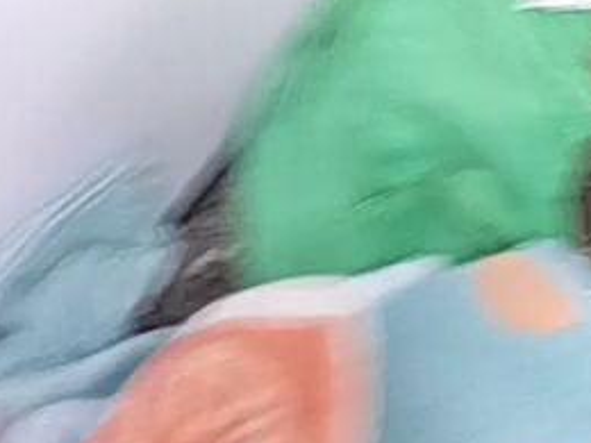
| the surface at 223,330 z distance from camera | 26.5 centimetres |
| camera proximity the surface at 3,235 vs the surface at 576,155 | The surface at 576,155 |
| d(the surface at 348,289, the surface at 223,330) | 4.6 centimetres |
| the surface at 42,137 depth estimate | 37.8 centimetres |
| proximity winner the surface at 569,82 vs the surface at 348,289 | The surface at 348,289 |
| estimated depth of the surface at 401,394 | 25.8 centimetres |
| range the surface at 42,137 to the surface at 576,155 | 25.3 centimetres |
